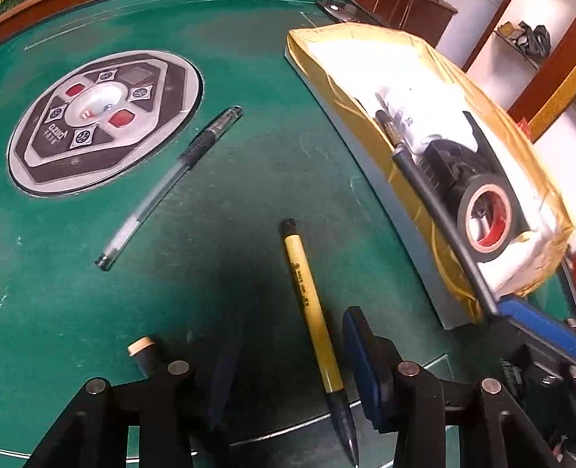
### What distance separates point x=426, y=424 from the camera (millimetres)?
52 mm

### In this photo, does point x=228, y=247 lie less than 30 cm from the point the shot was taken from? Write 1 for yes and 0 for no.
1

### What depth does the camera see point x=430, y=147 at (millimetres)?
192 mm

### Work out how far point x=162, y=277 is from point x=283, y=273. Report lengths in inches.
2.6 in

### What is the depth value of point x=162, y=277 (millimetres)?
143 mm

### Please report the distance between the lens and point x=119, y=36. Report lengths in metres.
0.255 m

